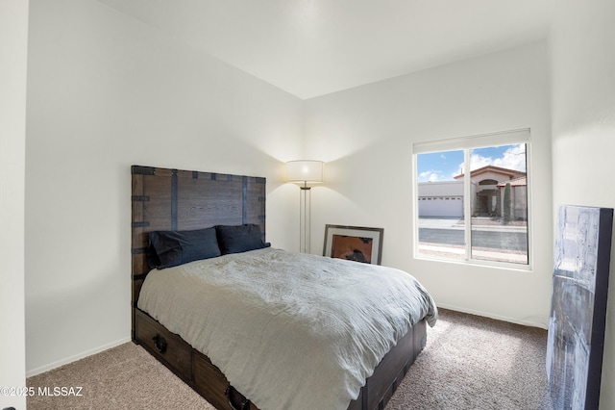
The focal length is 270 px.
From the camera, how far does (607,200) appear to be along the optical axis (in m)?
1.13

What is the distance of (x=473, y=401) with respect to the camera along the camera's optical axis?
169cm

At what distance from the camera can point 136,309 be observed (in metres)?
2.43

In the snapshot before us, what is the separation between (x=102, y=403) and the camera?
167 centimetres

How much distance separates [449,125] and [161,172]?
315 centimetres

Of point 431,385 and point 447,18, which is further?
point 447,18

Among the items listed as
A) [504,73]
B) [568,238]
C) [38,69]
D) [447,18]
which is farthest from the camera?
[504,73]

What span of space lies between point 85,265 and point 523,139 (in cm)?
421

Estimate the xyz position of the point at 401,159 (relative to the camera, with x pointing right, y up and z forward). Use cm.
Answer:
(119, 58, 347)

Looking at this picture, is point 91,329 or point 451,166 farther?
point 451,166

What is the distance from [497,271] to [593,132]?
6.68 ft

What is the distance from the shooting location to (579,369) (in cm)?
121

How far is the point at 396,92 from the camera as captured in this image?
352 cm

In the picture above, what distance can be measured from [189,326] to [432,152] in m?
3.12

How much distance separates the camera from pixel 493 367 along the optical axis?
2047 mm

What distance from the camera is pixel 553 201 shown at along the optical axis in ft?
8.43

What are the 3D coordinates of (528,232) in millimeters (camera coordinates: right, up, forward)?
(2289, -284, 2836)

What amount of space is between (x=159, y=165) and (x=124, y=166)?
0.99 feet

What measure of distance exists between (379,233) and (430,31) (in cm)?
228

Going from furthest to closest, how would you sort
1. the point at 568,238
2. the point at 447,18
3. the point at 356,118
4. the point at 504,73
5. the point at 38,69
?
the point at 356,118, the point at 504,73, the point at 447,18, the point at 38,69, the point at 568,238

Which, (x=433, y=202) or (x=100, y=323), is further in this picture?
(x=433, y=202)

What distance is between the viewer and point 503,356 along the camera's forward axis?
219 centimetres

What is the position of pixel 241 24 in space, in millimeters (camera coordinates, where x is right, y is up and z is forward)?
(-605, 1656, 2512)
